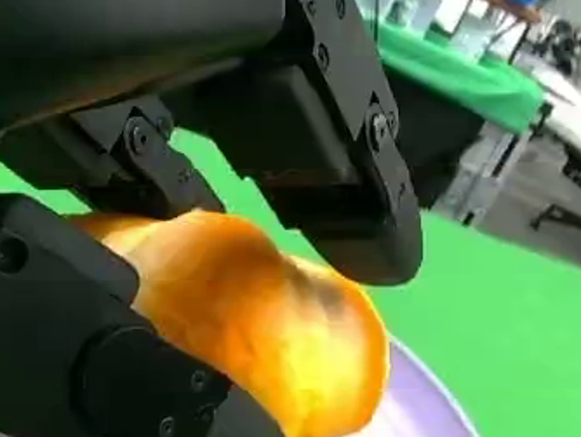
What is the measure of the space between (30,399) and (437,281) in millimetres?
363

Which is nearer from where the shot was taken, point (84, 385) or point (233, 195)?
point (84, 385)

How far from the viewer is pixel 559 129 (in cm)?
105.8

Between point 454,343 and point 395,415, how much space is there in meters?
0.116

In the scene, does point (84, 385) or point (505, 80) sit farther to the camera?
point (505, 80)

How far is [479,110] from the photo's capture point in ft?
3.116

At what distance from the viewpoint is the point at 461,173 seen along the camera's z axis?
1.006 m

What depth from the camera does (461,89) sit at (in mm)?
933

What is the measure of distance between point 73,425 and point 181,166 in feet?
0.281

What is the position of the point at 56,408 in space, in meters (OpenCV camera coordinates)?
(-0.034, 0.028, 0.099)

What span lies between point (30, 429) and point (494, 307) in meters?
0.377

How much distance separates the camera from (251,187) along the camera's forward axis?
1.491 feet

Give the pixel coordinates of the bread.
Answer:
(256, 331)

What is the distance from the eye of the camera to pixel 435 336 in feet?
1.192

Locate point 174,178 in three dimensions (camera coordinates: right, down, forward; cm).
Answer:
(-2.9, -1.0, 17.1)

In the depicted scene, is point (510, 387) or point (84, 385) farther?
point (510, 387)

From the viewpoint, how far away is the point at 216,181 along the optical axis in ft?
1.436

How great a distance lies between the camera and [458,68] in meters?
0.928
